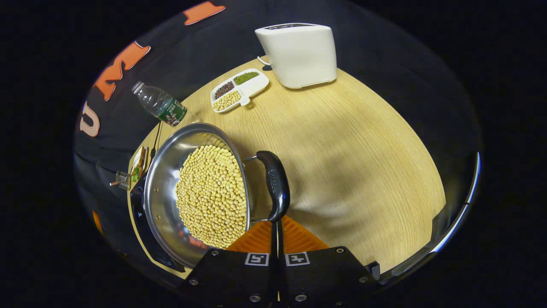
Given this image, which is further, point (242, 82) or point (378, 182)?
point (242, 82)

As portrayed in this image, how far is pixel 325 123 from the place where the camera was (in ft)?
0.724

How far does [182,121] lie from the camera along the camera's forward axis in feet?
0.903

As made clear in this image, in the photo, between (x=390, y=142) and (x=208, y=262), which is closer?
(x=208, y=262)

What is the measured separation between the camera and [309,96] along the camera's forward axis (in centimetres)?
24.9

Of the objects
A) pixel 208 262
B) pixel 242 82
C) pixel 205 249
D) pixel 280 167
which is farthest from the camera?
pixel 242 82

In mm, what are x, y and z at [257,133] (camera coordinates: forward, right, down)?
(256, -26, -72)

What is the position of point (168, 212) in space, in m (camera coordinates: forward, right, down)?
(0.247, -0.242, 0.120)

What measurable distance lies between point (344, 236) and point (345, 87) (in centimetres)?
32.3

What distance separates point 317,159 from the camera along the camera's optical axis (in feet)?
0.674

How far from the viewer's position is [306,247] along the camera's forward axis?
0.081 m

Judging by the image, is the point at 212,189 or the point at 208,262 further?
the point at 212,189

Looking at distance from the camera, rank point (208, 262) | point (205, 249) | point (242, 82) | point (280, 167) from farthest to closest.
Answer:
point (242, 82) → point (205, 249) → point (280, 167) → point (208, 262)

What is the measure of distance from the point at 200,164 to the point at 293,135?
0.188m

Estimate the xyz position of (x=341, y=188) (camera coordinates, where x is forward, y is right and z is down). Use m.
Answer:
(0.179, 0.098, 0.033)

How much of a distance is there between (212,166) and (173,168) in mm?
126

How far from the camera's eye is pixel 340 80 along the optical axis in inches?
9.41

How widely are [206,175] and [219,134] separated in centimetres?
10.7

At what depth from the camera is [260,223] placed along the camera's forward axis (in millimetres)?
124

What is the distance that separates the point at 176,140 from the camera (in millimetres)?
242

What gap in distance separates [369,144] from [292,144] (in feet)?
0.426

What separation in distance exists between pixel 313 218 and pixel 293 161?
0.101 metres

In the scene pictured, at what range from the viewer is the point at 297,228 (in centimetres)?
11.2
